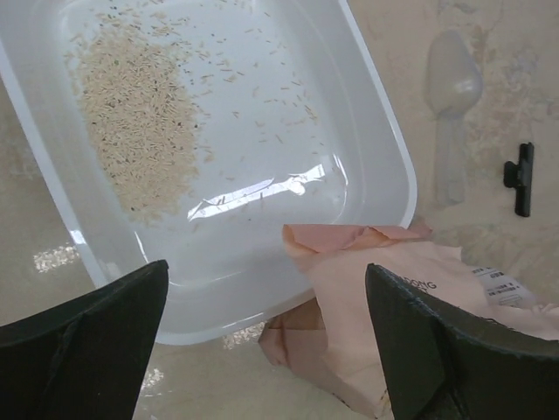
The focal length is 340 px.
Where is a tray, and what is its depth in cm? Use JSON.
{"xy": [350, 114], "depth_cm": 34.5}
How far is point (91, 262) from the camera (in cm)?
22.5
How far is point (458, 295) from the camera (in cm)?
26.0
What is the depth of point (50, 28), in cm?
30.2
